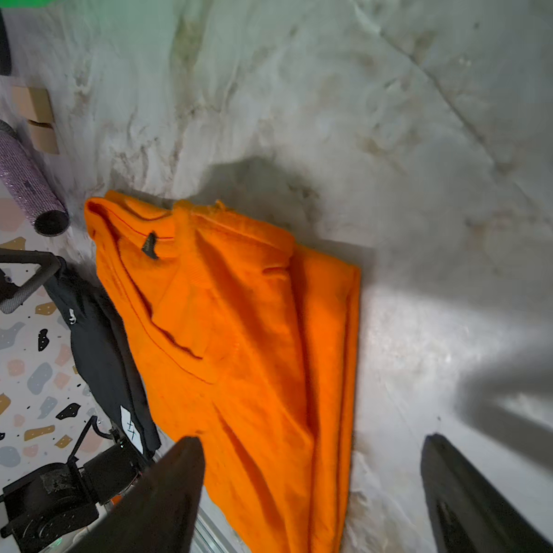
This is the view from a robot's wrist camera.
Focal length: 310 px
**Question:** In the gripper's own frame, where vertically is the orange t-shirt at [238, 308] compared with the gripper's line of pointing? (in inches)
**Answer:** 0.9 inches up

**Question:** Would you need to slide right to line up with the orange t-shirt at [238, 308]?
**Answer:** no

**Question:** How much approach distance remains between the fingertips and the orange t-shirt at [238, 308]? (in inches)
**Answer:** approximately 1.6 inches

